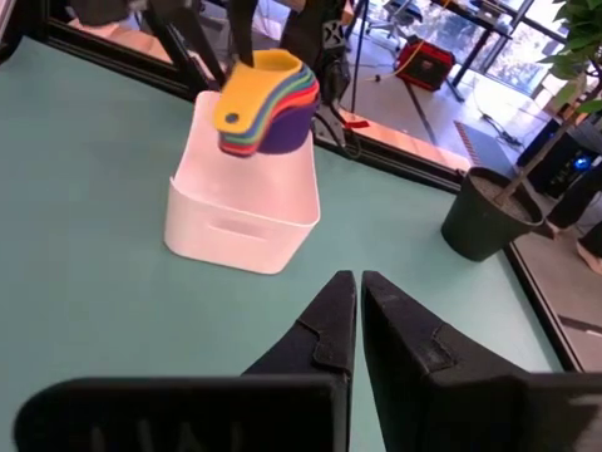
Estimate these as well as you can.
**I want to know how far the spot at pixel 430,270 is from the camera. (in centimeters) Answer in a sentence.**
The spot at pixel 430,270 lies at roughly 52.1 centimeters from the camera.

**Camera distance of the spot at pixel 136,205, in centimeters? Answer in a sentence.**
The camera is separated from the spot at pixel 136,205 by 42.1 centimeters.

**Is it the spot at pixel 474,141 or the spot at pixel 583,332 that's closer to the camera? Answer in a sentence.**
Between the spot at pixel 474,141 and the spot at pixel 583,332, the lens is nearest to the spot at pixel 583,332.

